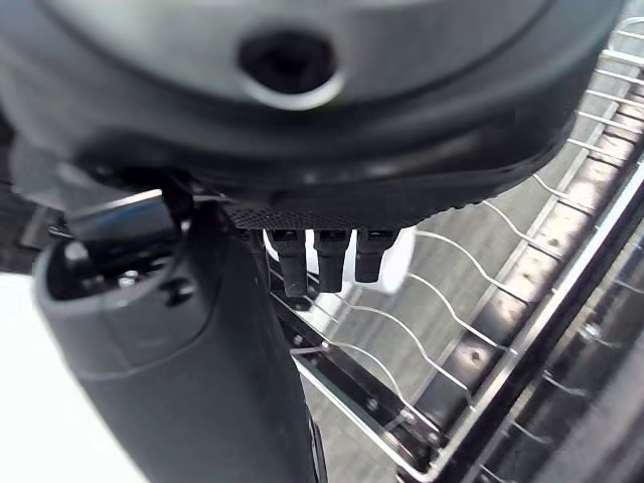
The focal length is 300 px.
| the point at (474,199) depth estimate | 7.9cm |
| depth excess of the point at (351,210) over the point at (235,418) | 2.0cm |
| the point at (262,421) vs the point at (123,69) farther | the point at (262,421) |
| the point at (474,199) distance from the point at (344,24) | 5.7cm |
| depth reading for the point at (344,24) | 3.8cm |
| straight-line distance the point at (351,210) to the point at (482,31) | 4.7cm |
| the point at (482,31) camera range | 4.1cm |
